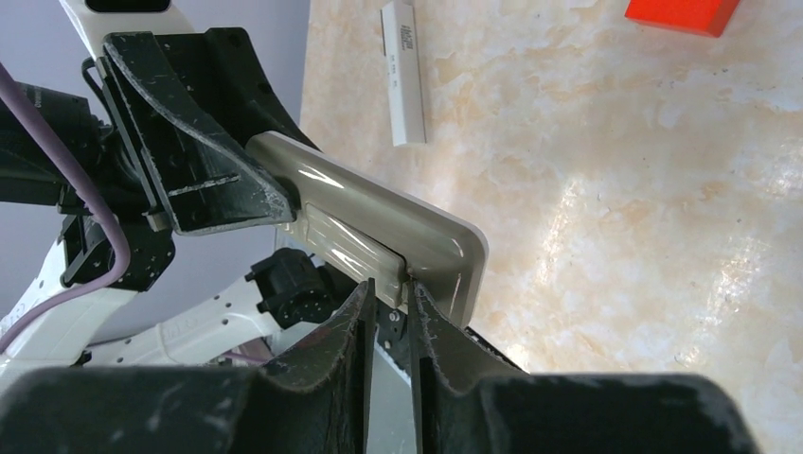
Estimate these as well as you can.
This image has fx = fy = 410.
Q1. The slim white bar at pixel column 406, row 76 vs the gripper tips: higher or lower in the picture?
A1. Higher.

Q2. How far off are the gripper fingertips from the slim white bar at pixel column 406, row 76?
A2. 34.4cm.

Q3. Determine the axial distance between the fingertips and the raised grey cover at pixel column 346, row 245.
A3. 2.2cm.

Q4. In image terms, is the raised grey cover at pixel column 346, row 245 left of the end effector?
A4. Yes.

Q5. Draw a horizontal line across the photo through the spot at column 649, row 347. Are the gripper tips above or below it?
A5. Above.

